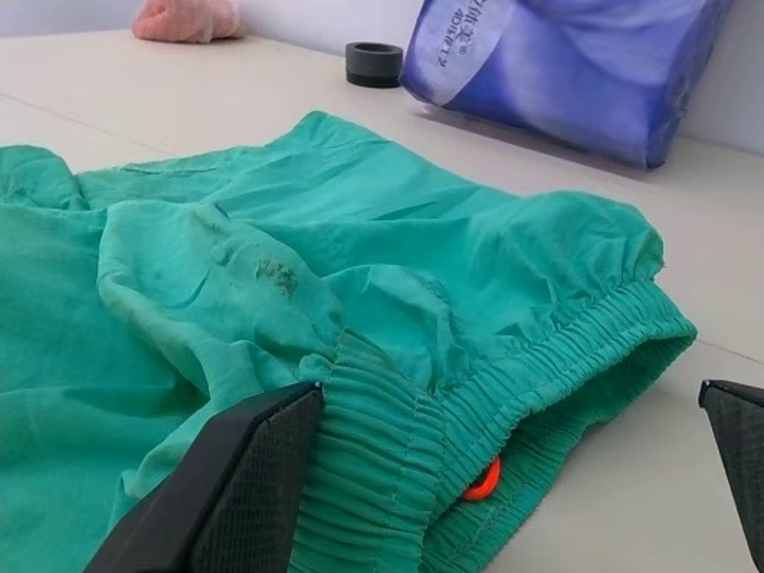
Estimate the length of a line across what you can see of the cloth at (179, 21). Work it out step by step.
Actual size ≈ 12.1 cm
Edges: (135, 21), (240, 21)
Size in pixels = 240 - 135 = 105 px
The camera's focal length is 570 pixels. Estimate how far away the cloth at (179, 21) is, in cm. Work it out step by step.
Distance = focal length * actual size / size in pixels = 570 * 12.1 / 105 = 65.7 cm
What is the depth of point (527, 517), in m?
0.158
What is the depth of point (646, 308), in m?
0.198
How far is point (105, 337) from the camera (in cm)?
14.9
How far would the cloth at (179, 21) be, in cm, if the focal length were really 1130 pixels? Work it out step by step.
Distance = focal length * actual size / size in pixels = 1130 * 12.1 / 105 = 130.2 cm
